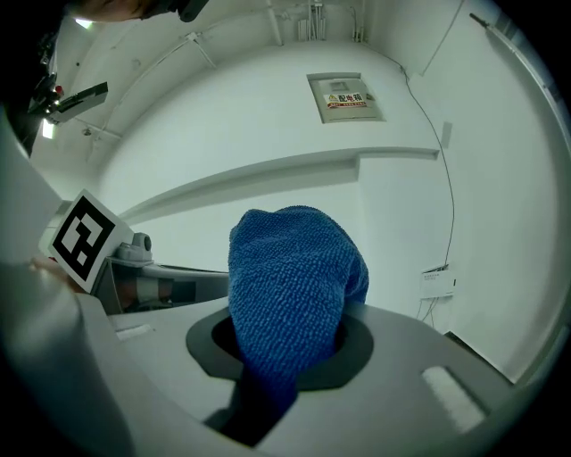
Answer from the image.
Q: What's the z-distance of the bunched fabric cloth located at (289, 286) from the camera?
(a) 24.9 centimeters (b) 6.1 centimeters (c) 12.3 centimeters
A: b
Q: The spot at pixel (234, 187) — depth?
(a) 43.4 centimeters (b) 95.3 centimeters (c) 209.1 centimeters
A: b
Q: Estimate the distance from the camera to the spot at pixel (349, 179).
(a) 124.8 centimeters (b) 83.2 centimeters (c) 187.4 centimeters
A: b
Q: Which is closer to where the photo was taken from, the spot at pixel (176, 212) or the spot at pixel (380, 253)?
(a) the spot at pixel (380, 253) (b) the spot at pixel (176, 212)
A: a
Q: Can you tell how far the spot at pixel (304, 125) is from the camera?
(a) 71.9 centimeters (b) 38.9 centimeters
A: a
